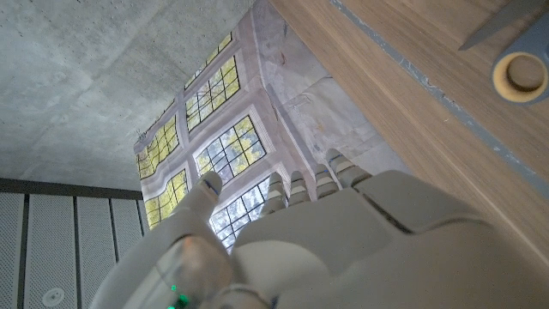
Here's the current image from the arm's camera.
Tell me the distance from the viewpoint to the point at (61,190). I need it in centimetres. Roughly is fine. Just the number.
117
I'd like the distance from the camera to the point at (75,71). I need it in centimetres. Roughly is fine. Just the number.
81
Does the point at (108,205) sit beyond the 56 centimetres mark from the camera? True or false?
true
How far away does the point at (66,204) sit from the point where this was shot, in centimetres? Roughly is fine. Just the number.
115
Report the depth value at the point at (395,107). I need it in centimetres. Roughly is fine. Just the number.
37
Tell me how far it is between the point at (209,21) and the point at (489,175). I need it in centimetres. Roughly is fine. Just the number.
103
